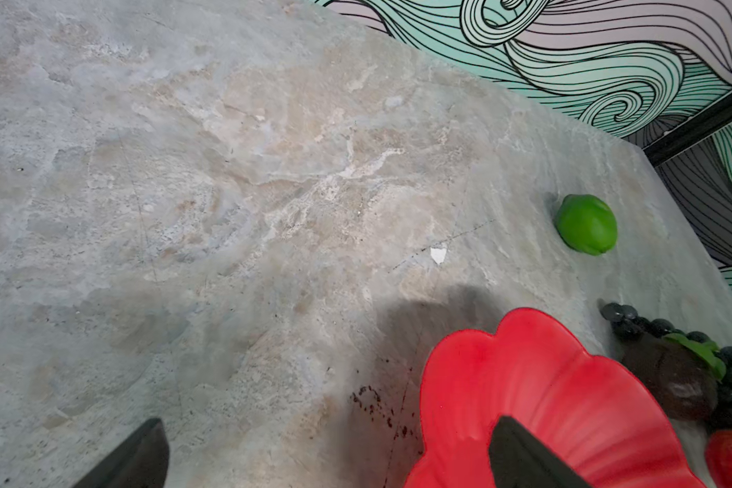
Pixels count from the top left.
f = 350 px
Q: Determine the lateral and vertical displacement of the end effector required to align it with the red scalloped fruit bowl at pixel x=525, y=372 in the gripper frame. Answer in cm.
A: You'd move 14.2 centimetres to the right and 10.8 centimetres down.
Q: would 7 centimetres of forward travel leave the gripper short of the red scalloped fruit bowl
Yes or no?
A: yes
